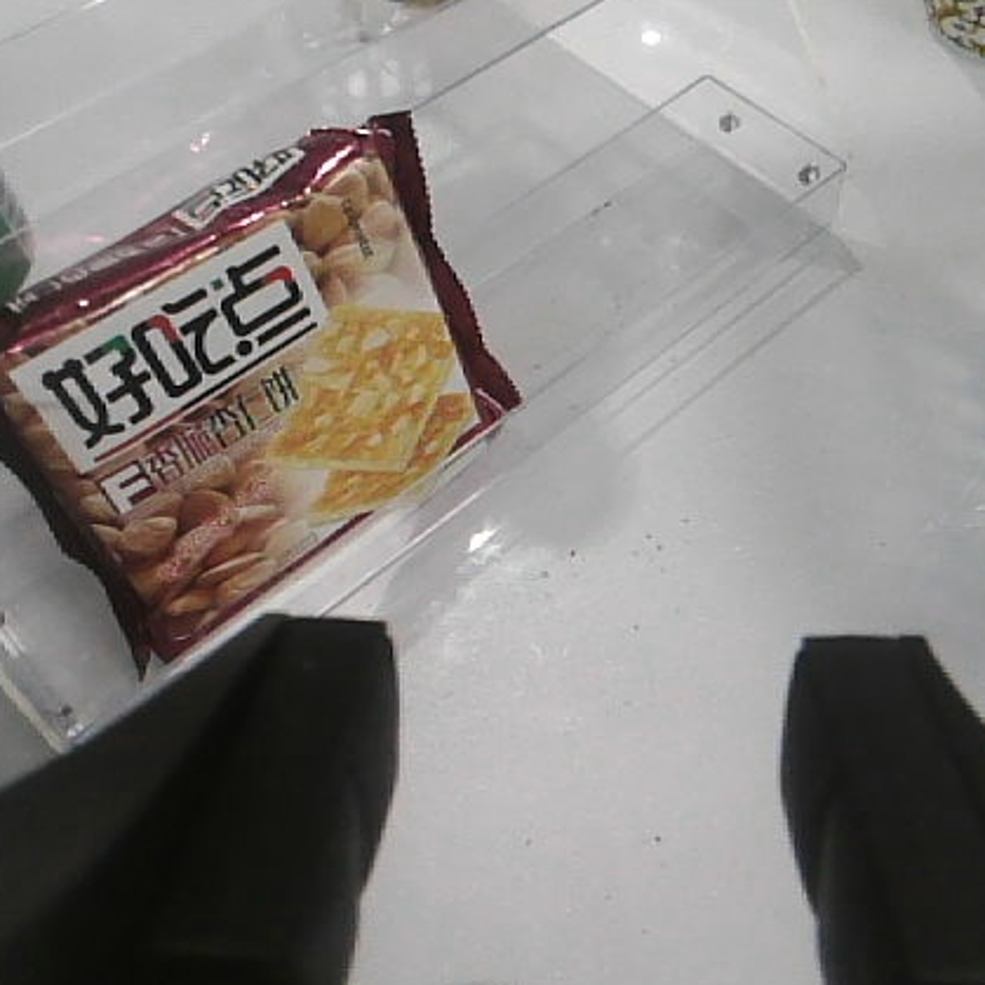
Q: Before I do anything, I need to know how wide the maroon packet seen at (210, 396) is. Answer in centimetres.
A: 13.6cm.
